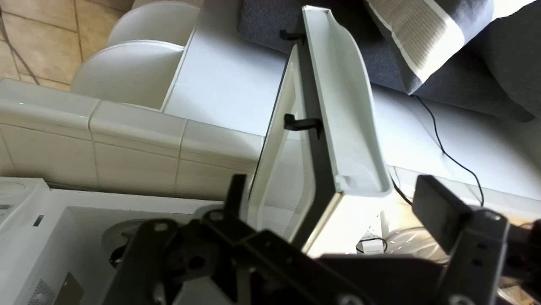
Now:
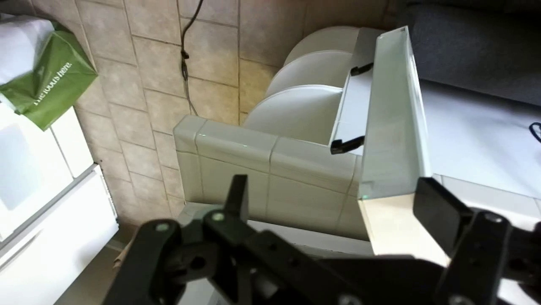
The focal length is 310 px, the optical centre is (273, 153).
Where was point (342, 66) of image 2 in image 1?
[187, 21]
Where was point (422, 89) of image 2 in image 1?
[261, 53]
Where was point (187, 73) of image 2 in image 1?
[1, 7]
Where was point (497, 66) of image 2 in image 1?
hidden
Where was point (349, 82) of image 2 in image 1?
[192, 41]
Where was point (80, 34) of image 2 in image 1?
out of view
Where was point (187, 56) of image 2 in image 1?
out of view
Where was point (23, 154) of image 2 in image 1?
out of view
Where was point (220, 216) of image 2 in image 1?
on the gripper
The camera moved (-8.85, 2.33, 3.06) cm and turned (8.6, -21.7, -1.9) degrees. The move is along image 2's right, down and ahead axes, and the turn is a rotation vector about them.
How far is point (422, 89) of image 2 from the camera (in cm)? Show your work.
In image 1: (261, 53)
Lens distortion: small
Without the rotation = (261, 53) rotated by (-8.6, 21.7, 1.9) degrees = (384, 100)
Disparity in x = 384 - 422 = -38 px
Pixels from centre = 384 - 273 = 111 px
Depth = (focal length * move right - pixels from centre * move ahead) / disparity = (310 * (-8.85) - 111 * 3.06) / (-38) = (-2743.5 - 339.66) / (-38) = -3083.16 / (-38) = 81.1 cm
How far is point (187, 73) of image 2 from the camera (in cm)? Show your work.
In image 1: (1, 7)
Lens distortion: small
Without the rotation = (1, 7) rotated by (-8.6, 21.7, 1.9) degrees = (173, 78)
Disparity in x = 173 - 187 = -14 px
Pixels from centre = 173 - 273 = -100 px
Depth = (focal length * move right - pixels from centre * move ahead) / disparity = (310 * (-8.85) - (-100) * 3.06) / (-14) = (-2743.5 - (-306)) / (-14) = -2437.5 / (-14) = 174.1 cm
